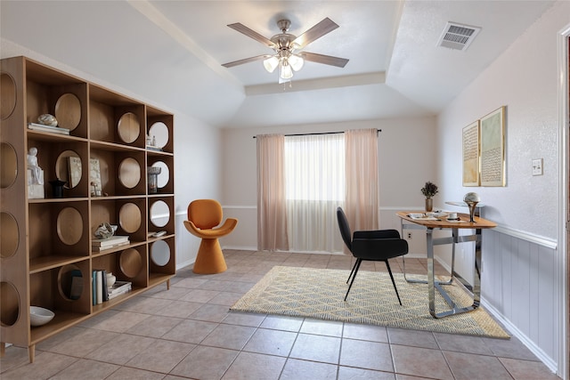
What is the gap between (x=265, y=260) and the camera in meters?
4.41

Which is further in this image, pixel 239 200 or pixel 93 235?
pixel 239 200

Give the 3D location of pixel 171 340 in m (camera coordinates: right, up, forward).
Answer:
(-0.84, -1.12, 2.09)

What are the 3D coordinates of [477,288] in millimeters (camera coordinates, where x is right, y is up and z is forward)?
(1712, -878, 2500)

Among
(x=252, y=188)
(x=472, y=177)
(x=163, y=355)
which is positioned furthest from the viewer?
(x=252, y=188)

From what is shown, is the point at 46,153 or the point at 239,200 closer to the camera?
the point at 46,153

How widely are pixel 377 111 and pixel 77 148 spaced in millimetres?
3875

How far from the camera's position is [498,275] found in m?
2.42

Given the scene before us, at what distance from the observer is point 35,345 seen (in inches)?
78.2

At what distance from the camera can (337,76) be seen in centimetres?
388

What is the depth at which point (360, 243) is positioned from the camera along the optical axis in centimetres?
260

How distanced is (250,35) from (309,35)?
1.50 ft

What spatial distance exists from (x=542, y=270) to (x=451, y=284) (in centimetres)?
144

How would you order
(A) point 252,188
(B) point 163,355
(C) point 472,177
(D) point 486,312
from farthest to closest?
(A) point 252,188 → (C) point 472,177 → (D) point 486,312 → (B) point 163,355

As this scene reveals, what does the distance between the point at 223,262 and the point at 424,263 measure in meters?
2.88

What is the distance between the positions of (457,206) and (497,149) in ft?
3.13

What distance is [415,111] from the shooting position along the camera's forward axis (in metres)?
4.32

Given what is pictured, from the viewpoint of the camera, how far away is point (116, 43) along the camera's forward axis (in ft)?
8.08

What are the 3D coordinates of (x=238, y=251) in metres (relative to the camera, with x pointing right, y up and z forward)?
(-0.84, -1.10, 5.05)

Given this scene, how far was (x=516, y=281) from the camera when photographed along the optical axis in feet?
7.03

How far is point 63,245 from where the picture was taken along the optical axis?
224cm

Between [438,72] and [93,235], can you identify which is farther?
[438,72]

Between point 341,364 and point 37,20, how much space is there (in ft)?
10.3
